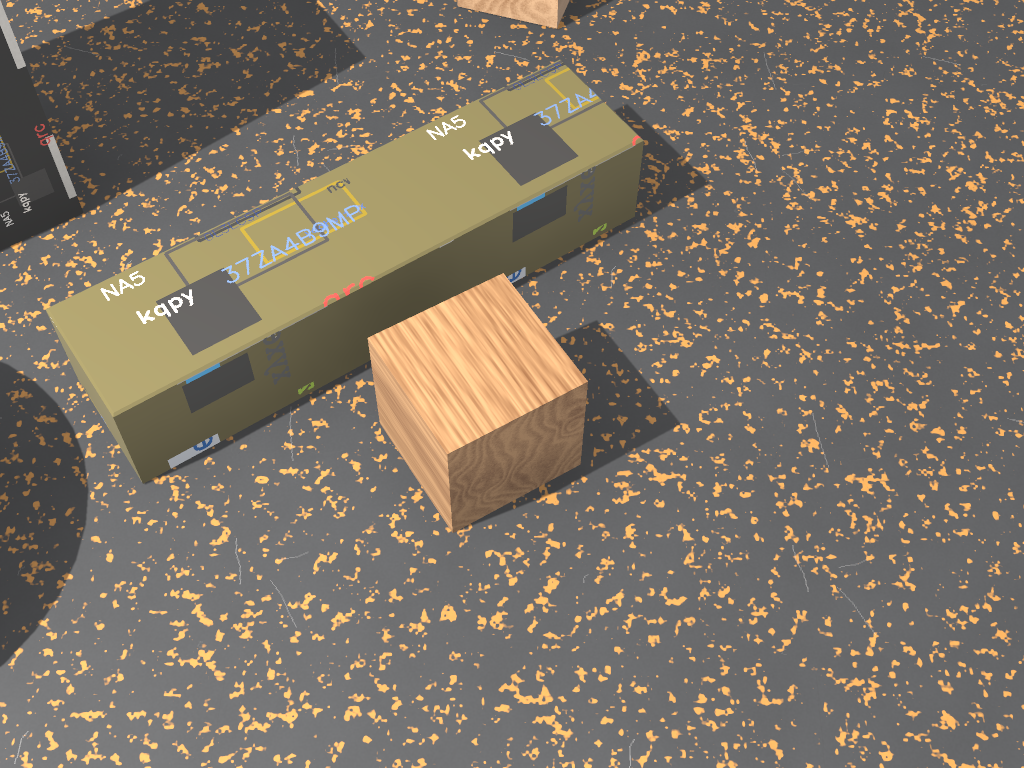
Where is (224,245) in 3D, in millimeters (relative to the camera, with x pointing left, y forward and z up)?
(88, 409, 42)

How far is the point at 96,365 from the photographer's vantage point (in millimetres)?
384

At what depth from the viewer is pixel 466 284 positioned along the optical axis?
17.08 inches

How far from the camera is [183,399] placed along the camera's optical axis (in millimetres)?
388

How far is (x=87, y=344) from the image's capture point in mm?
388

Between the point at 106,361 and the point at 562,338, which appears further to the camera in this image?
the point at 562,338

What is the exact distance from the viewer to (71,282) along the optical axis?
17.73 inches

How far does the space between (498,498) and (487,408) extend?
0.131 feet

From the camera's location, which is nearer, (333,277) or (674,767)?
(674,767)

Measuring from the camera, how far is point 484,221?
415 millimetres

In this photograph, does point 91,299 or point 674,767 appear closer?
point 674,767

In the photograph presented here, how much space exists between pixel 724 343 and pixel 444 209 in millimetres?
101

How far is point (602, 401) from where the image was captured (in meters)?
0.424

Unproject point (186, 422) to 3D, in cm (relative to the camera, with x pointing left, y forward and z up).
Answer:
(9.6, 39.7, -1.1)

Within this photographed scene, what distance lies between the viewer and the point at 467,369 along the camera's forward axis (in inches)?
14.80

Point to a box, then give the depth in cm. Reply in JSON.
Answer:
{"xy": [345, 265], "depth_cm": 40.5}

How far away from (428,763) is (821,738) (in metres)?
0.107

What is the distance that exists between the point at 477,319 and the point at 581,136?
86mm
